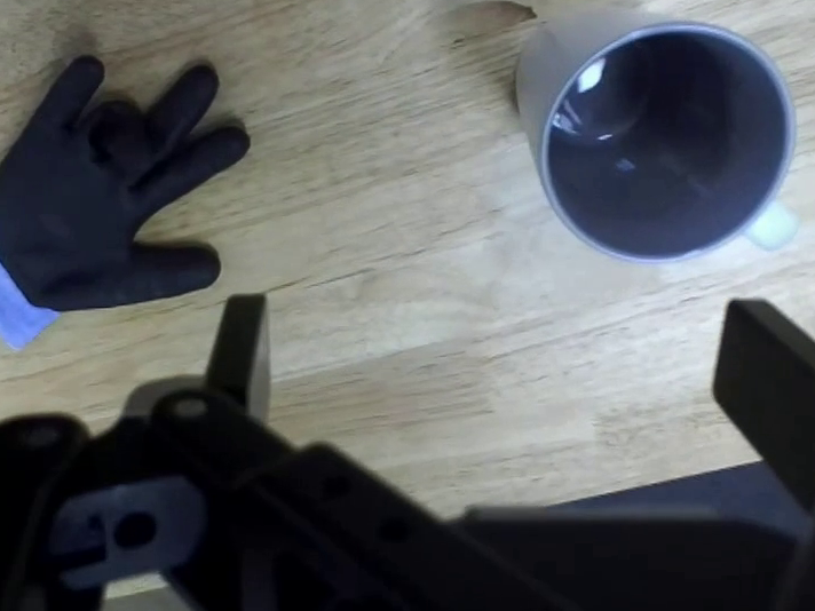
Planning a pinch grasp on the mug: how wide is it?
a: 0.15 m
b: 0.05 m
c: 0.09 m
d: 0.28 m
Answer:
c
How far into the scene is the mug, counting from the camera?
a: 0.20 m
b: 0.39 m
Answer:
b
